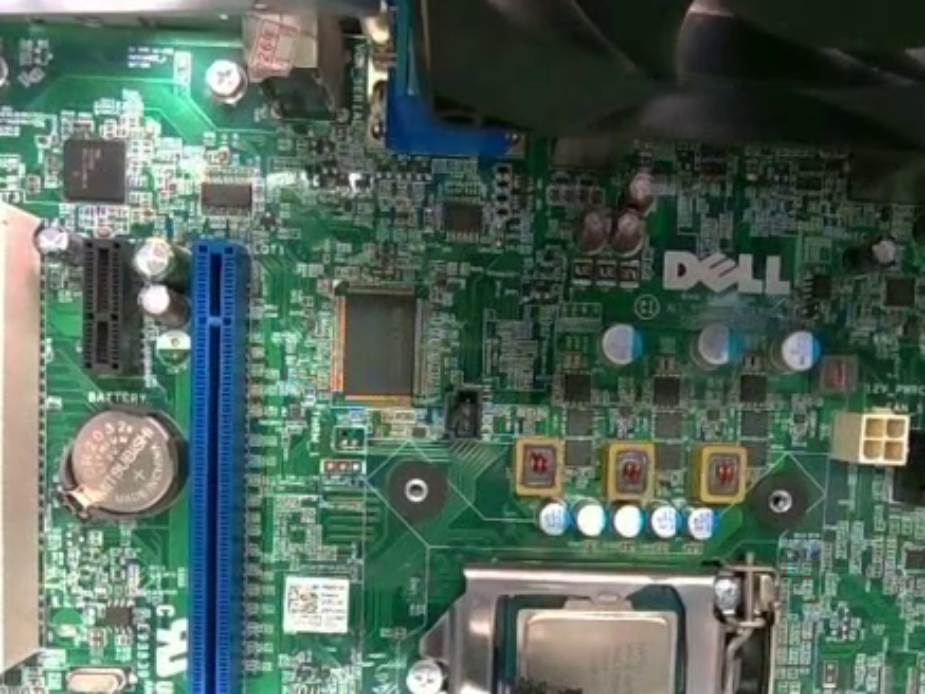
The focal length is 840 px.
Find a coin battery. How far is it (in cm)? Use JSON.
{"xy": [119, 462], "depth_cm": 16.1}
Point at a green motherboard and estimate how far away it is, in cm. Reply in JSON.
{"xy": [477, 504], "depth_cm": 17.1}
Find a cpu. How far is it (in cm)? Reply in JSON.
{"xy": [638, 663], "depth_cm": 16.9}
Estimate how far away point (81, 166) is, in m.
0.162
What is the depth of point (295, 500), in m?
0.169
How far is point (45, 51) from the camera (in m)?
0.161
